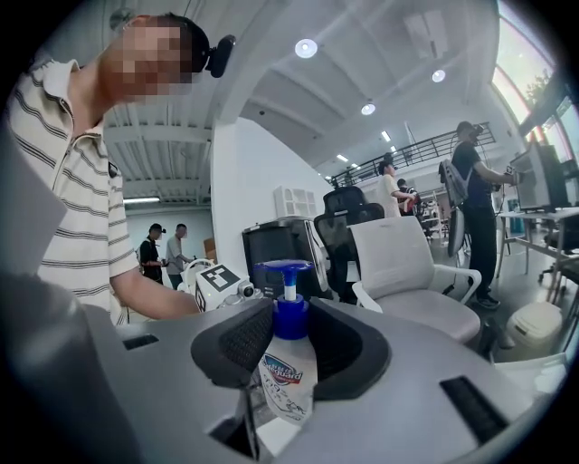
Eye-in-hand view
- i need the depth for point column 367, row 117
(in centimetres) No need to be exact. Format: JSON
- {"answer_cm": 414}
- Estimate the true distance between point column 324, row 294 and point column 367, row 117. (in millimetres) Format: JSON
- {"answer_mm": 6630}
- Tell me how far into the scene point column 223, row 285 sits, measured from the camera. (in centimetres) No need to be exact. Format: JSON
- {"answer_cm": 20}
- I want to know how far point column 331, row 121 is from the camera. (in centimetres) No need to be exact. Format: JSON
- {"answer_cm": 481}
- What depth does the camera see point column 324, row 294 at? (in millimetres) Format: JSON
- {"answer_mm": 1311}
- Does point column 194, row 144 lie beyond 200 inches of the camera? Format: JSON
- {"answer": false}
